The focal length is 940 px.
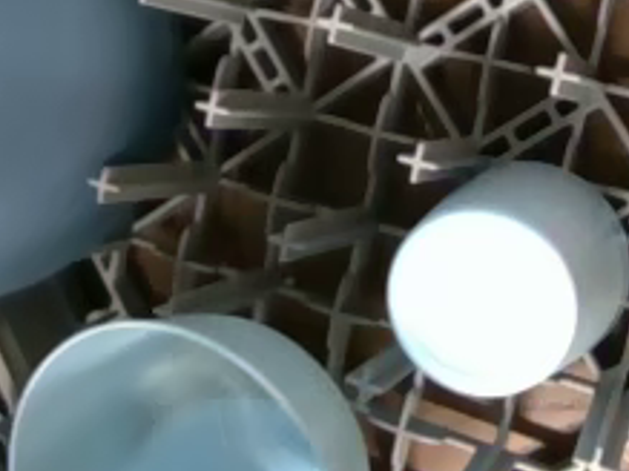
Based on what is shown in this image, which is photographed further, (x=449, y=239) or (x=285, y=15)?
(x=285, y=15)

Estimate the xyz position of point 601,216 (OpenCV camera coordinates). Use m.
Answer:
(0.098, -0.007, 0.317)

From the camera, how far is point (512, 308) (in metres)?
0.270

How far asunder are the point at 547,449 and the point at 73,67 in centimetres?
23.6

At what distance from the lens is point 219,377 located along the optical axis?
349 millimetres

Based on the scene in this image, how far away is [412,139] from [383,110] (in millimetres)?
17

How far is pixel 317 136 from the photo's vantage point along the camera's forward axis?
0.397 metres

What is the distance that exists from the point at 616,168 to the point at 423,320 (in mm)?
117

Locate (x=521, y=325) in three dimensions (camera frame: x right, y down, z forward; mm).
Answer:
(60, 25, 270)

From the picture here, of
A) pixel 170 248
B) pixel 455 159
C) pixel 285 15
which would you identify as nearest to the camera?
pixel 455 159

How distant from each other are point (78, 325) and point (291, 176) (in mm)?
129

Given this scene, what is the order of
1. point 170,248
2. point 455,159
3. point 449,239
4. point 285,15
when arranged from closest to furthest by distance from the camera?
point 449,239, point 455,159, point 285,15, point 170,248

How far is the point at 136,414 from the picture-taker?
1.121ft

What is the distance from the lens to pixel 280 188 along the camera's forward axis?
39.7 cm

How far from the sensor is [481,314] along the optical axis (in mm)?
273

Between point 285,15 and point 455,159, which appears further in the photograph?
point 285,15

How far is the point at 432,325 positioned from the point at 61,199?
0.152 meters

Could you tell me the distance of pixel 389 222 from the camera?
1.266ft

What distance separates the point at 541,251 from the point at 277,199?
0.156 metres

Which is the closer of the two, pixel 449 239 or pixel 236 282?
pixel 449 239

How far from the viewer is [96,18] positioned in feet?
1.140

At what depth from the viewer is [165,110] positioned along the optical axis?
1.234 feet

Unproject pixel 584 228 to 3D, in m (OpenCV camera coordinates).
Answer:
(0.086, -0.003, 0.296)
